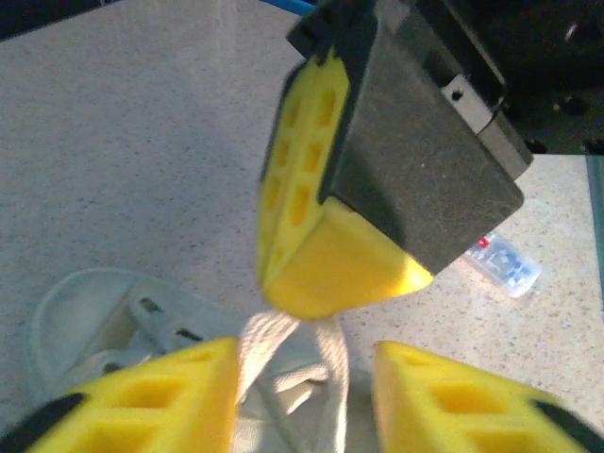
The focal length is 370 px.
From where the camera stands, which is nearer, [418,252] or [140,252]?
[418,252]

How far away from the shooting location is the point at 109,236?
29.1 centimetres

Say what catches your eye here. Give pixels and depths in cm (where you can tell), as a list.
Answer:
- laces [269, 342]
- sneaker [90, 307]: 20.1 cm

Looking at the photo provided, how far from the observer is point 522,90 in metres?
0.09

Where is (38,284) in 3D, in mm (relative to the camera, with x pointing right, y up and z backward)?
(-186, -41, -257)

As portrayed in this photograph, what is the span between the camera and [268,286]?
0.09 metres

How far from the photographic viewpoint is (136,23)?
20.45 inches

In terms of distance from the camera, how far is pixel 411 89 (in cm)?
7.4

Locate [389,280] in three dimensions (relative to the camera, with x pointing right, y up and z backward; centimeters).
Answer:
(2.0, -1.3, -8.5)

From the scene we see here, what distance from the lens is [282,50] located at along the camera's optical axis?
0.54 m

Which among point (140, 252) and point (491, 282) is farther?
point (491, 282)

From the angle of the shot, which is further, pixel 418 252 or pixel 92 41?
pixel 92 41

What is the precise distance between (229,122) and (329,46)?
0.34 metres

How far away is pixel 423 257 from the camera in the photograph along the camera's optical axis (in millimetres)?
85

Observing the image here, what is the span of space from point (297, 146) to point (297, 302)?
40mm

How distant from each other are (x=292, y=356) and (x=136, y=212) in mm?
203

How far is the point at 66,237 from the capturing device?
0.28m

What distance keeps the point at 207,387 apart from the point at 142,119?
0.38 metres
